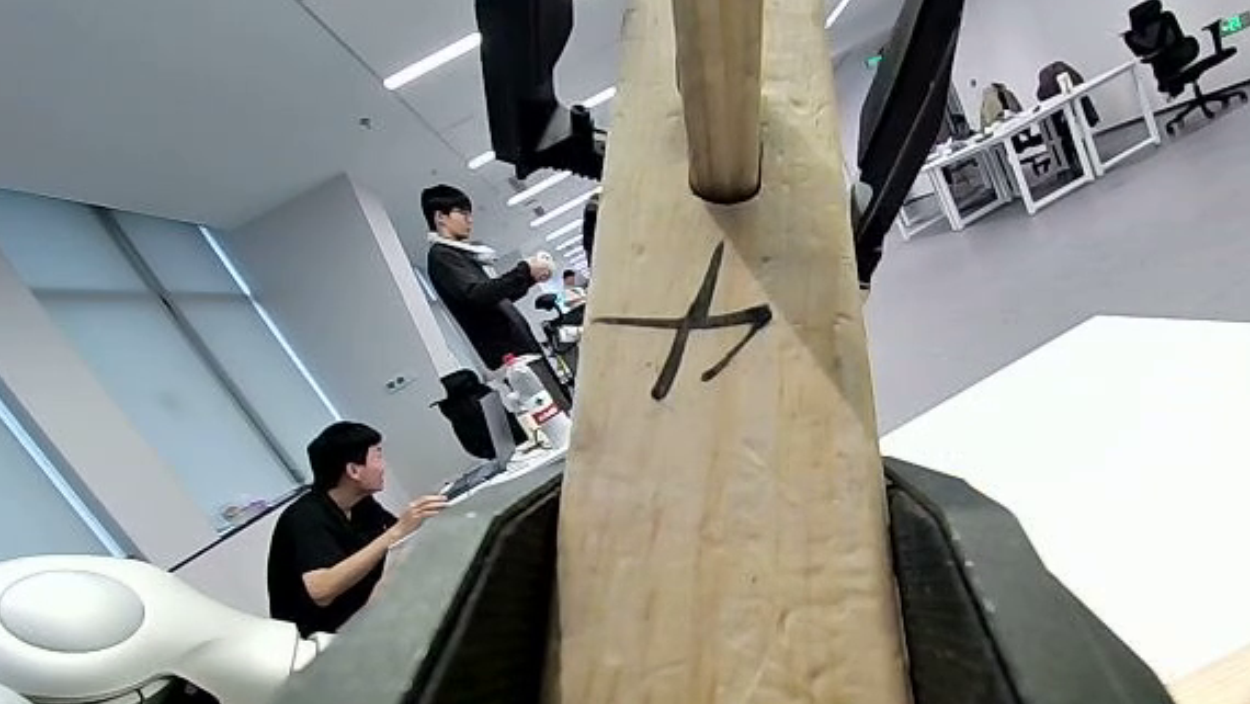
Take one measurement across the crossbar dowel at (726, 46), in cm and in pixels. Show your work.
Physical size ≈ 1.0 cm
Edges: (676, 46), (762, 46)
Size in the image = 762 − 676 = 86 px
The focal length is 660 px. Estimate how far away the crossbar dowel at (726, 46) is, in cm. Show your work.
Depth = focal length × physical size ÷ size in the image = 660 × 1.0 ÷ 86 = 7.7 cm
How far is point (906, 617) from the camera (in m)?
0.076
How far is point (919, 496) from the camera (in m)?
0.075
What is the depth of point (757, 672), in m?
0.072
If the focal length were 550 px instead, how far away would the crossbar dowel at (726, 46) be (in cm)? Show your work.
Depth = focal length × physical size ÷ size in the image = 550 × 1.0 ÷ 86 = 6.4 cm
